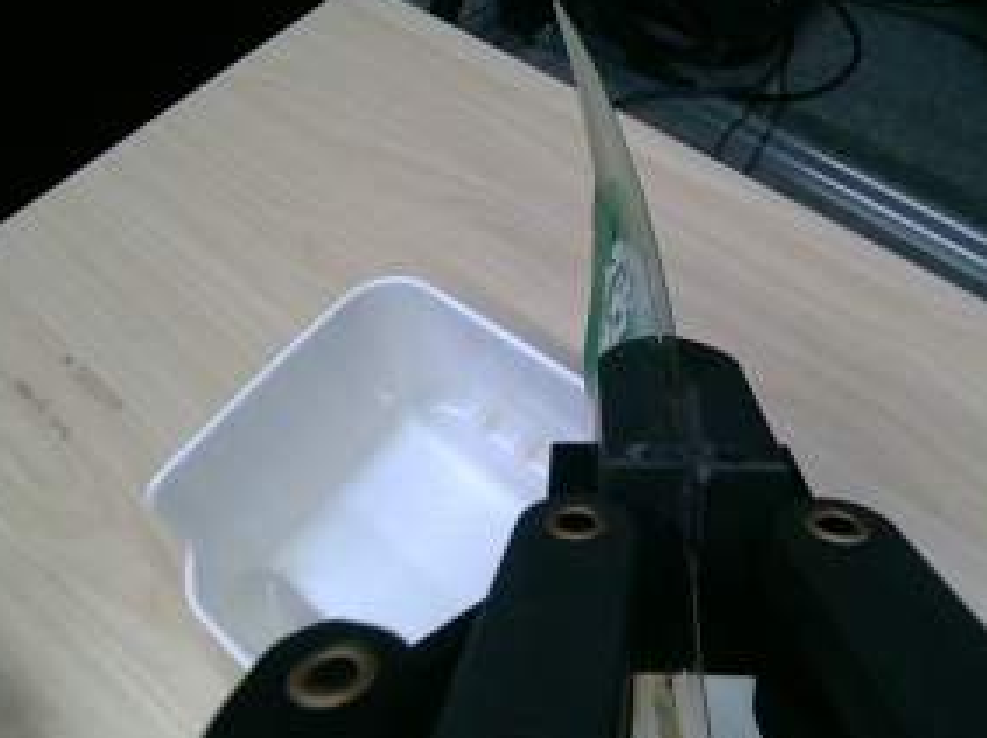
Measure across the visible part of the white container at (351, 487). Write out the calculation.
True size ≈ 15.1 cm
Edges: (217, 637), (514, 340)
Apparent size = √((514 − 217)² + (637 − 340)²) = 420 px
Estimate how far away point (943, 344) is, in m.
0.371
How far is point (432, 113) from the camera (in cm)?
47.2
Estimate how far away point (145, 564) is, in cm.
33.7
